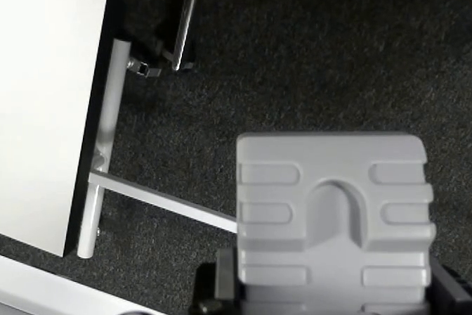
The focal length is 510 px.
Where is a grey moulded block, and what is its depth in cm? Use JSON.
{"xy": [334, 190], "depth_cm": 14.9}
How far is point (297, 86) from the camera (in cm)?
122.0
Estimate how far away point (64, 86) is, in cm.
42.9
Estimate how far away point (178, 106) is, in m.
1.304
